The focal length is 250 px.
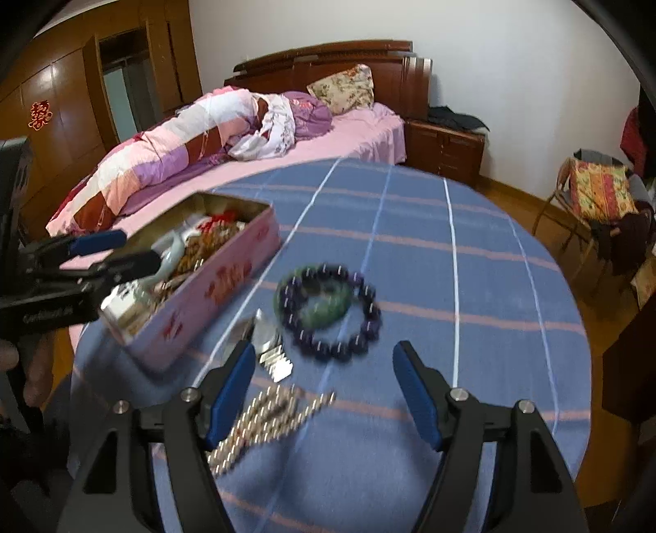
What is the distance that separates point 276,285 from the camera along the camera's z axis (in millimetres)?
237

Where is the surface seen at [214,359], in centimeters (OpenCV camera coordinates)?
(-8.5, 6.4, 18.4)

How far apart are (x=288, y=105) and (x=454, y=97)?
1.25 meters

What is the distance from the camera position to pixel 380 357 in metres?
0.18

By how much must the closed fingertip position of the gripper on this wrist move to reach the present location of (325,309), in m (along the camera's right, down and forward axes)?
(0.003, -0.014, 0.065)

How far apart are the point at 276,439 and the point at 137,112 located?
3.88m

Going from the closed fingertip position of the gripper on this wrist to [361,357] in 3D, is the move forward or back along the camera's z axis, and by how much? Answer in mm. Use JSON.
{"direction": "forward", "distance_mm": 48}

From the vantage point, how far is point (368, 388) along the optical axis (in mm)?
160

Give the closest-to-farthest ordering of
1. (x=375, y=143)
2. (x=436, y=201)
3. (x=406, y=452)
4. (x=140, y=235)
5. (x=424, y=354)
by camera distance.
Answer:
(x=406, y=452) < (x=424, y=354) < (x=140, y=235) < (x=436, y=201) < (x=375, y=143)

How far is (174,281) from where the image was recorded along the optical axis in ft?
0.75

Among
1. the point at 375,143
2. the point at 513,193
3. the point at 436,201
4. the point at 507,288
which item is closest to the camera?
the point at 507,288

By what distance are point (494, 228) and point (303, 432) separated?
0.30 meters

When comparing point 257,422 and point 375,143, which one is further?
point 375,143

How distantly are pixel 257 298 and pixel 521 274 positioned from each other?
273 millimetres

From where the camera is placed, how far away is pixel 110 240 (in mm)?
168

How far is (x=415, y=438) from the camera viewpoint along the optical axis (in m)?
0.13

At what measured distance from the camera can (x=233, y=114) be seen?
0.84 meters

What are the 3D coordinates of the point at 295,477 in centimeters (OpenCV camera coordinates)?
(-1.5, 12.2, 11.9)

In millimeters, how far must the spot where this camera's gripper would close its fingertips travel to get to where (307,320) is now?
60

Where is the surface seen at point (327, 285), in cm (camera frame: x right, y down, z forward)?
(0.6, 0.4, 21.2)

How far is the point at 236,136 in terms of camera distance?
0.92 meters

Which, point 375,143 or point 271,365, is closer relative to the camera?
point 271,365

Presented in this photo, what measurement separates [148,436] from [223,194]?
286mm

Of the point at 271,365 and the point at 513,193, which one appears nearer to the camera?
the point at 271,365

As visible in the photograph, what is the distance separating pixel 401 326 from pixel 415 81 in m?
1.77

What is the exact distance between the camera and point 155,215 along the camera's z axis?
69.7 cm

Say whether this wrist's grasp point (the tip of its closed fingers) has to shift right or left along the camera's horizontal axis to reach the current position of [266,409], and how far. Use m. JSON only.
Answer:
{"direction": "left", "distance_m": 0.037}
